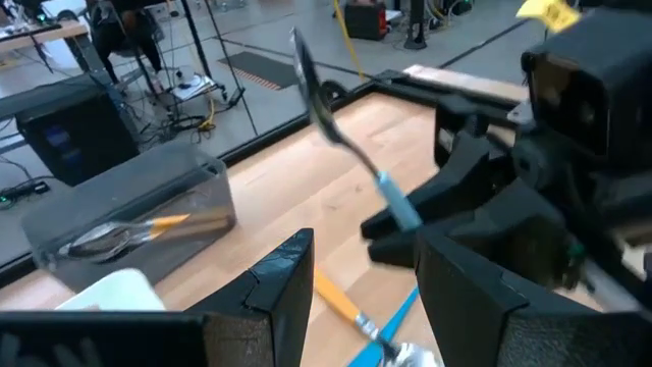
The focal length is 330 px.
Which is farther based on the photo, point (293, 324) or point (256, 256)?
point (256, 256)

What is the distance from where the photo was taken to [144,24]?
268.0cm

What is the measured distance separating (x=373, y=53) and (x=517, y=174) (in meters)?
3.743

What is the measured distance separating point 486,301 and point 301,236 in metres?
0.052

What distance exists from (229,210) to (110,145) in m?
2.265

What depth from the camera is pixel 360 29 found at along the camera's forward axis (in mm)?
3912

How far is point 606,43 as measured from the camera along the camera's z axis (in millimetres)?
124

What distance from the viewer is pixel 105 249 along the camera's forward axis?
383mm

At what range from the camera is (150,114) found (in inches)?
112.72

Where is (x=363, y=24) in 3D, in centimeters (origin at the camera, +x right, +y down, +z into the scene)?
(40.8, -189.0, 385.5)

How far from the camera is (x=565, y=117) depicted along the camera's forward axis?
0.143 metres

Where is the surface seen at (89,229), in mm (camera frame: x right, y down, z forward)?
(-297, 54, 406)

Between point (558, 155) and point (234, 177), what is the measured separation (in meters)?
0.444

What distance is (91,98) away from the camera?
6.622 feet

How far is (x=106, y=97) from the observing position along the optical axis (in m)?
2.072

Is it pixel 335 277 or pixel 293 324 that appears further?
pixel 335 277

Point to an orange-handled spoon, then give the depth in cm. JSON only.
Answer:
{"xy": [341, 299], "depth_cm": 31.5}

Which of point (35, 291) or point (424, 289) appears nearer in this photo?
point (424, 289)
